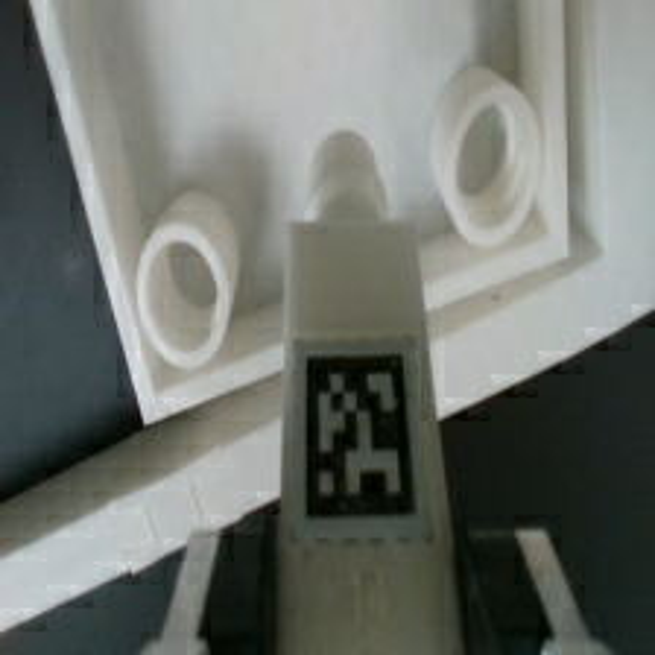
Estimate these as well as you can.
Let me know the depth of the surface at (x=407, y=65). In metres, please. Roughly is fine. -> It's roughly 0.18 m from the lens.
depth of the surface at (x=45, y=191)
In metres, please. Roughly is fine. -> About 0.19 m from the camera.
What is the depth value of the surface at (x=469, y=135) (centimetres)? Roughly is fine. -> The surface at (x=469, y=135) sits about 18 cm away.
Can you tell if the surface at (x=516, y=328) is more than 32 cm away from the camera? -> no
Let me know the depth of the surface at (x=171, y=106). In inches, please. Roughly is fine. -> 7 in, roughly.
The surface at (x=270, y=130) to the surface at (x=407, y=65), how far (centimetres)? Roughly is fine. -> I'd say 5 cm.
